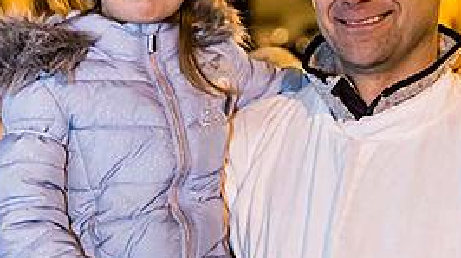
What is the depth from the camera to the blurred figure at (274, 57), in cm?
447.5
